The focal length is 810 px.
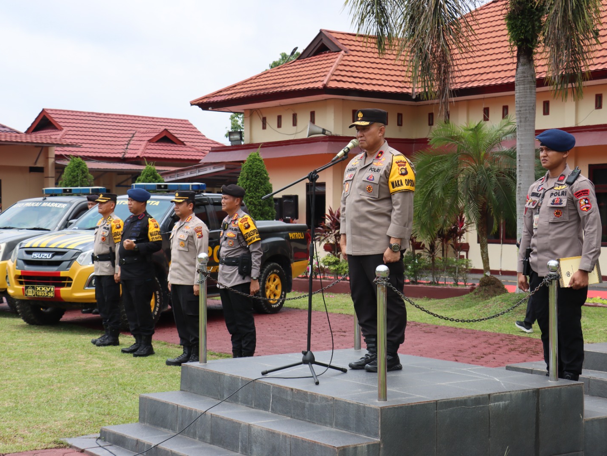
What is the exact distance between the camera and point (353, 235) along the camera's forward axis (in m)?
6.37

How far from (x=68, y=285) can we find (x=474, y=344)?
5.83m

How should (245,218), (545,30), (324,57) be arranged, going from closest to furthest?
(245,218) < (545,30) < (324,57)

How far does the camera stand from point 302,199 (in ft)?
83.6

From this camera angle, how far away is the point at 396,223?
6125 millimetres

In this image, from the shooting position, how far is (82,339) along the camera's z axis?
11.2 meters

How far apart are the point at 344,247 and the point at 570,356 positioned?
1.99 m

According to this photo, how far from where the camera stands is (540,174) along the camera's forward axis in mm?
15860

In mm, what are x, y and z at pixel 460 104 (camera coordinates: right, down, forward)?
(4645, -3652, 23914)

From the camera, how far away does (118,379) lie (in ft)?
27.5

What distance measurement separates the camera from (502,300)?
14025 mm

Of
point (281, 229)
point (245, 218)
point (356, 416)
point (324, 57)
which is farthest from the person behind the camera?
point (324, 57)

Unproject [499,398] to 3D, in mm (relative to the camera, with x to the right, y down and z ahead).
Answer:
(1339, 1160, 5515)

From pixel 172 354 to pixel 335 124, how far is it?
49.1 ft

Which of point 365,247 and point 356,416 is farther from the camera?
point 365,247

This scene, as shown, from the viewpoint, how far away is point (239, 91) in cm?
2694

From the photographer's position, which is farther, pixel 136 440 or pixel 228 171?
pixel 228 171

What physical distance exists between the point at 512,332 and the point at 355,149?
1264 cm

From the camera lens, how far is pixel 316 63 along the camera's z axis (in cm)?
2569

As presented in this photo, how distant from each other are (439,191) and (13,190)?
21.6 meters

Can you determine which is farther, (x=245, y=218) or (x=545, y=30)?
(x=545, y=30)

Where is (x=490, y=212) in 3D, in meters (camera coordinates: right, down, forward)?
(3.69, -0.30, 15.94)

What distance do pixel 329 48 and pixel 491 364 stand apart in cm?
1857
